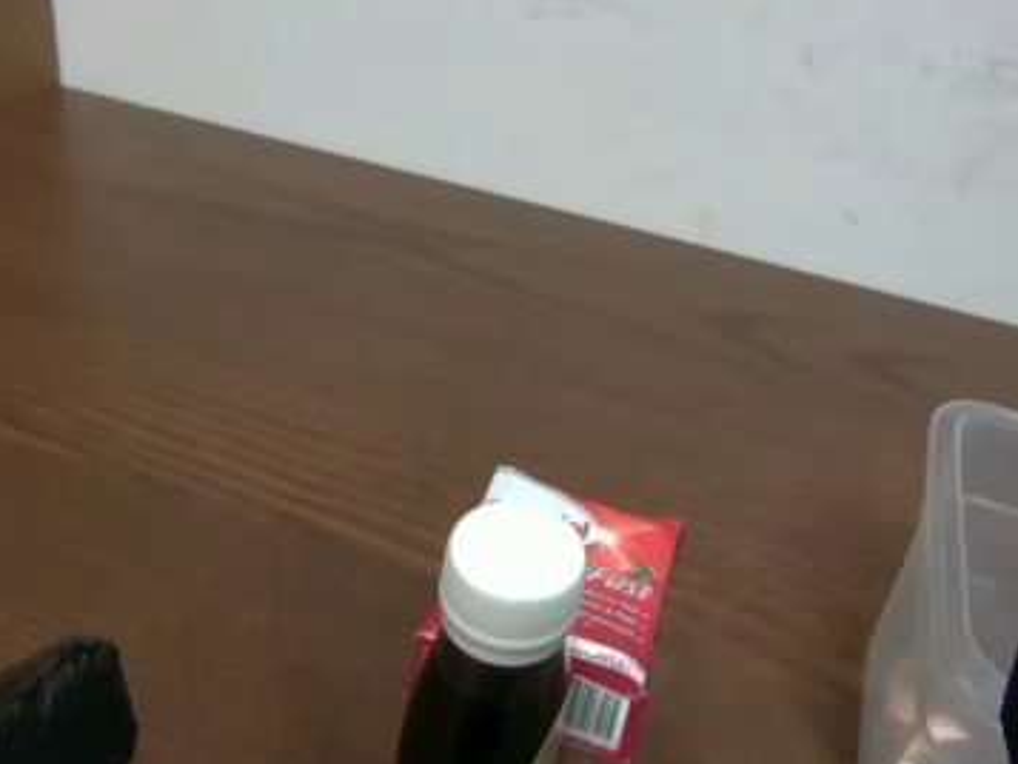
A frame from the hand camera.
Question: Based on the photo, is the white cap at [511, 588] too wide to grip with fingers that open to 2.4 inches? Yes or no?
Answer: No.

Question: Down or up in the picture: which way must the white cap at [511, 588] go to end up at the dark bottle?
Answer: down

